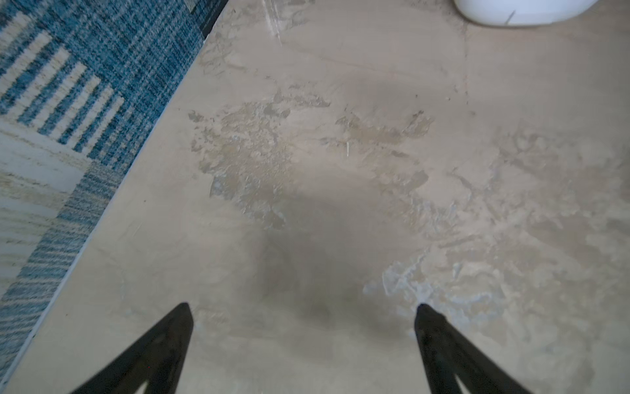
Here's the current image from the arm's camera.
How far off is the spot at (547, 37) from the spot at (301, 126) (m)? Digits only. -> 0.214
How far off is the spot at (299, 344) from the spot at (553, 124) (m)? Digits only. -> 0.227
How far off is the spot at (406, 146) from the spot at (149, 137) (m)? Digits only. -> 0.235
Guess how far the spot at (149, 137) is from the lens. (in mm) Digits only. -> 215
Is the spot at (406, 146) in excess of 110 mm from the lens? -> yep
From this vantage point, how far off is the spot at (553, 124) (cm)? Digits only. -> 15.8
